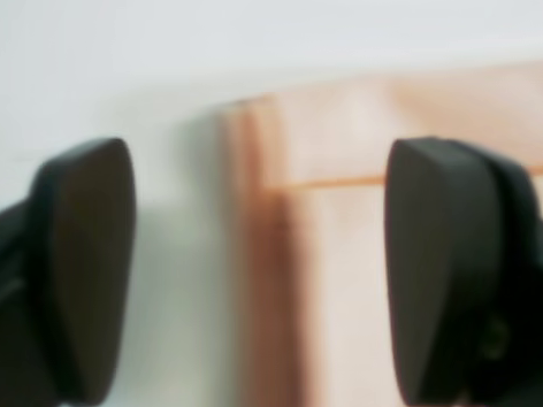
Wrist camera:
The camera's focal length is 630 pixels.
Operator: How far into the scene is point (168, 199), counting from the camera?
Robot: Roughly 15.2cm.
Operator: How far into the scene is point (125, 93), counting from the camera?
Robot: Roughly 15.3cm.
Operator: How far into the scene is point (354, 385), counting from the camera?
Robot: Roughly 14.6cm.
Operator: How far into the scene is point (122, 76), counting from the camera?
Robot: Roughly 15.3cm.
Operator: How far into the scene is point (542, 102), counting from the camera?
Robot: Roughly 16.1cm.
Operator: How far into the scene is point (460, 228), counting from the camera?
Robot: Roughly 8.1cm.
